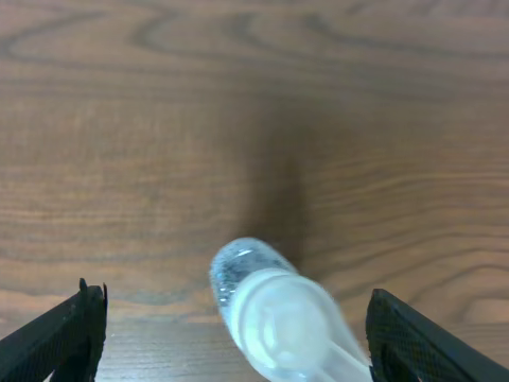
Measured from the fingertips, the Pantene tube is 0.049m away.
